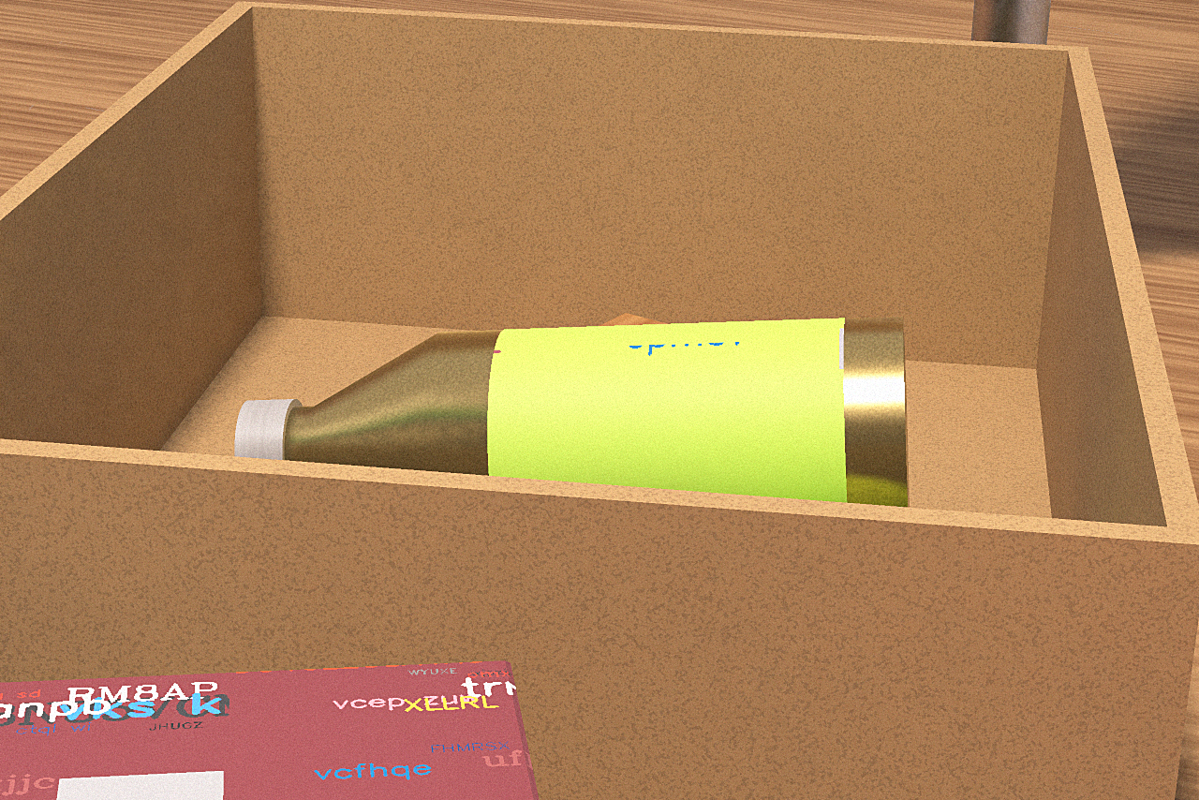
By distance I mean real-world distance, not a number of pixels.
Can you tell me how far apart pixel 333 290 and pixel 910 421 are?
22.1cm

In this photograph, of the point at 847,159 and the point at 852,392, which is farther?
the point at 847,159

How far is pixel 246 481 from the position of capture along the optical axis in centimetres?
48.0

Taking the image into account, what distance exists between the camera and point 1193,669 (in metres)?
0.664

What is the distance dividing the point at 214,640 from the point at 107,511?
0.114 feet

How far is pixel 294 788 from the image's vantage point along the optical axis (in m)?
0.276

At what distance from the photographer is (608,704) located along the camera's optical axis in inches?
19.22

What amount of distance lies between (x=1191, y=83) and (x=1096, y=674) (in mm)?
846

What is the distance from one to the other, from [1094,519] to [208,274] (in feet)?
1.121

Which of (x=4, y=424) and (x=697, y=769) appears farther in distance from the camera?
(x=4, y=424)

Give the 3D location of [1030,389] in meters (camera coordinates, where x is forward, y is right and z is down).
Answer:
(0.846, 0.152, -0.004)

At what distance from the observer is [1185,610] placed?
46.4 cm

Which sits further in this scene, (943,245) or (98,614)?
(943,245)

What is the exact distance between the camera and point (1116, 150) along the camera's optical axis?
114.0 cm

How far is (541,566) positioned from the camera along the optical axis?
47.8 cm

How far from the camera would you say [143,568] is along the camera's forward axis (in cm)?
49.0

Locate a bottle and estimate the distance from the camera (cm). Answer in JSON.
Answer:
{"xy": [626, 409], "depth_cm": 60.4}

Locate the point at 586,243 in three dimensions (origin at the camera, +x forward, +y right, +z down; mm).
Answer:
(869, -5, -57)
